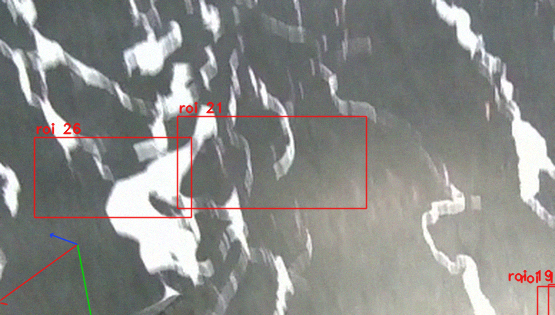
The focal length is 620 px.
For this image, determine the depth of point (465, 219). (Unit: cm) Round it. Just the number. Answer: 19
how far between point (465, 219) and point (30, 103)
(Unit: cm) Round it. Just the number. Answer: 15
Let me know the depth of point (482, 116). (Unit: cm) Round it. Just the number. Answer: 21
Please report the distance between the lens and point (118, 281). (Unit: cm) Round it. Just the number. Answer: 19
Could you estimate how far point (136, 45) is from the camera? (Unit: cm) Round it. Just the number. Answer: 23
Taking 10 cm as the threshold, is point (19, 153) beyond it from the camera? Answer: yes
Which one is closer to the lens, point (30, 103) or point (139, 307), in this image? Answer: point (139, 307)
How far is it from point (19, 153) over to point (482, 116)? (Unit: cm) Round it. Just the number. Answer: 15
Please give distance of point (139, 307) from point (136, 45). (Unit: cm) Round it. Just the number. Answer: 10
